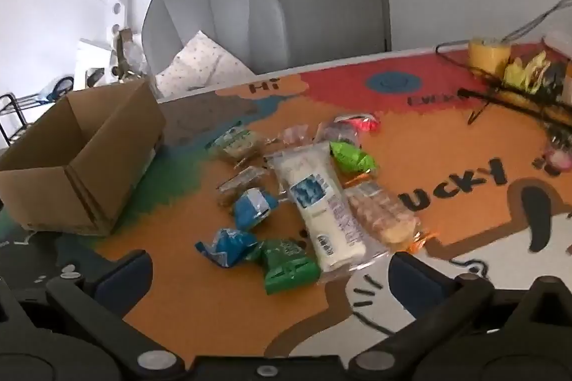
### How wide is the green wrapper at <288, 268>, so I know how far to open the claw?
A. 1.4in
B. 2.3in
A

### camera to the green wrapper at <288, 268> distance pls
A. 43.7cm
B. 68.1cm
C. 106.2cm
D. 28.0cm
D

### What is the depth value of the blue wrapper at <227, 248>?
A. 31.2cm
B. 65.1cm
A

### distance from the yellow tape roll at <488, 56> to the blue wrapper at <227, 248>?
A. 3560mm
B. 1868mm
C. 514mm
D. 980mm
C

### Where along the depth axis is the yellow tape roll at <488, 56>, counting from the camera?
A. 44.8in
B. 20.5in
B

